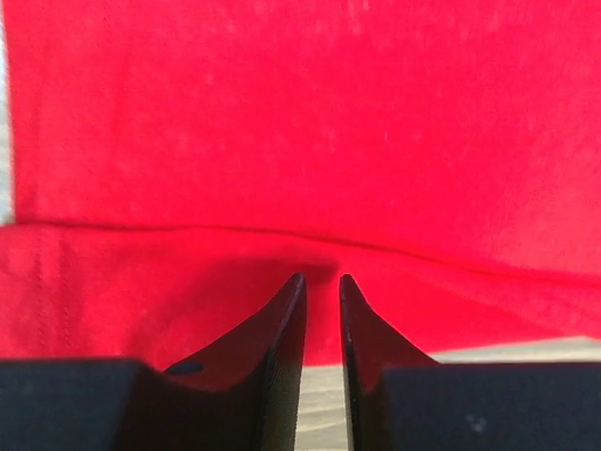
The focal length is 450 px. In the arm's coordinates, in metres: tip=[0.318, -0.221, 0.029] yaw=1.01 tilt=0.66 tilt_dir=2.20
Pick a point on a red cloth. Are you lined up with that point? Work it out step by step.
Red cloth: at (479, 114)
Where the gripper would land if lowered straight down: (311, 272)
Error right in the image ≈ 0.064 m
Error up in the image ≈ 0.054 m
Image right, in the arm's axes = (cos(yaw), sin(yaw)) = (cos(1.01), sin(1.01)) = (0.532, 0.847)
Image up, in the arm's axes = (-sin(yaw), cos(yaw)) = (-0.847, 0.532)
Move = error right × image right + error up × image up = 0.064 × (0.532, 0.847) + 0.054 × (-0.847, 0.532) = (-0.012, 0.083) m
Target = tip + move = (0.318, -0.221) + (-0.012, 0.083) = (0.306, -0.138) m
Distance to move = √((-0.012)² + 0.083²) = 0.084 m
Lined up (within 0.02 m)? 0.084 ≥ 0.02, so no
